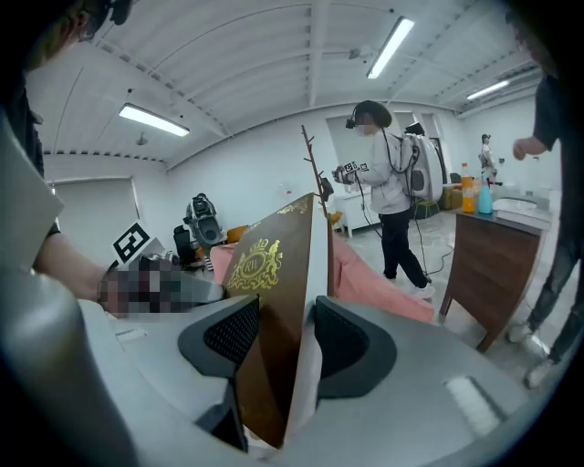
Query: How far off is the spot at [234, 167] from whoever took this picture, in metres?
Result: 2.730 metres
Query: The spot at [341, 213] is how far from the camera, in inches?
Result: 96.9 inches
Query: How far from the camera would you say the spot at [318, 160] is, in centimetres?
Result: 264.0 centimetres
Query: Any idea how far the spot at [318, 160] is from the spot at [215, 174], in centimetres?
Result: 226.0 centimetres
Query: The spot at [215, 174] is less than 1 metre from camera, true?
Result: no
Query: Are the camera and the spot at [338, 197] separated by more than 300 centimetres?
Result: no
